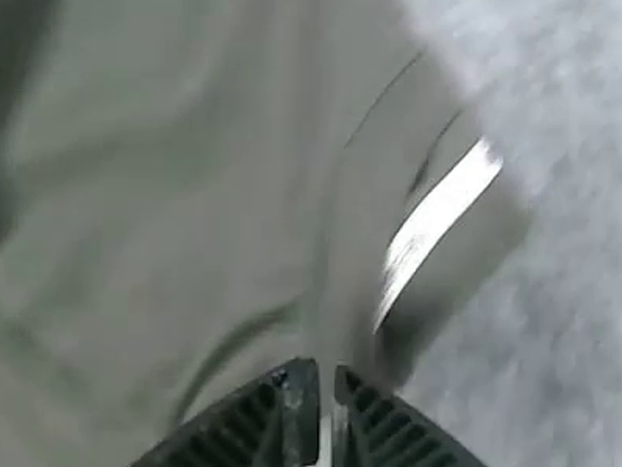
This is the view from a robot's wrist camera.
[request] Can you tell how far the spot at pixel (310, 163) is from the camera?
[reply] approximately 21.3 centimetres
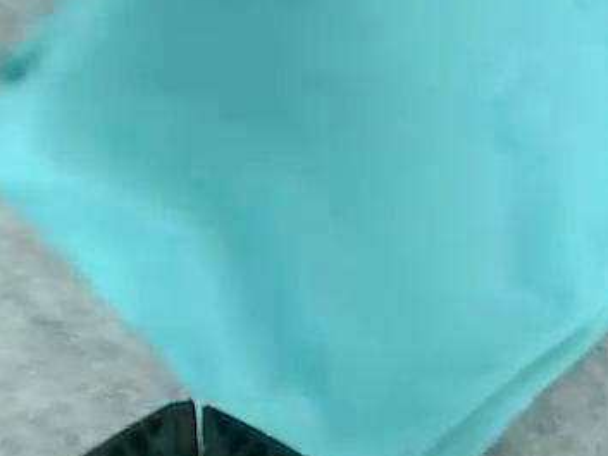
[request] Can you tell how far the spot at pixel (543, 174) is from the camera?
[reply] approximately 20.7 centimetres
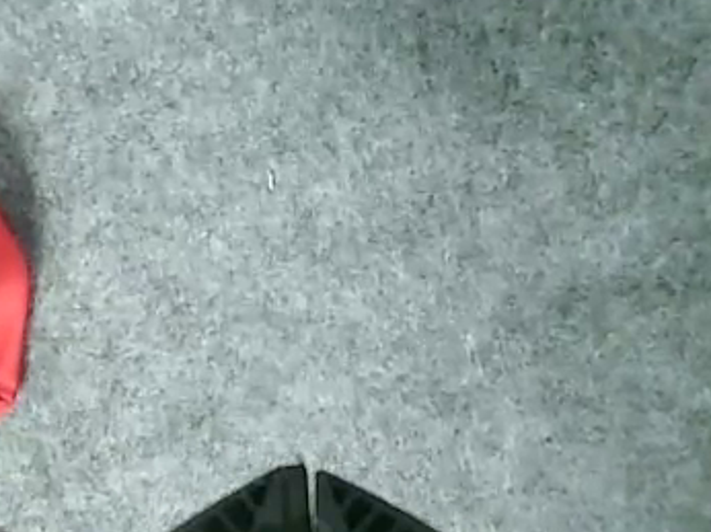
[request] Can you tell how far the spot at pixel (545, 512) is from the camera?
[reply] approximately 23.0 centimetres
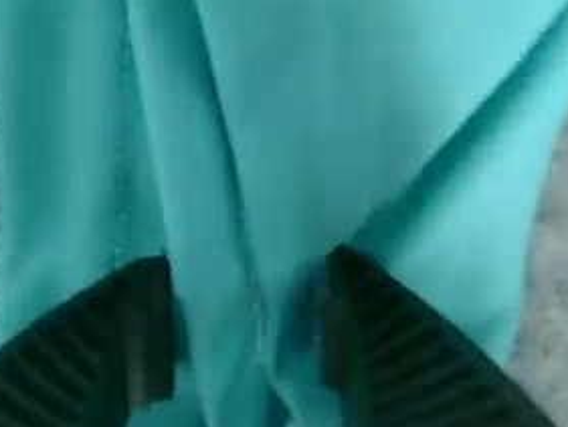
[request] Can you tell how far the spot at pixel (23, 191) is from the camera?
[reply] approximately 12.5 centimetres
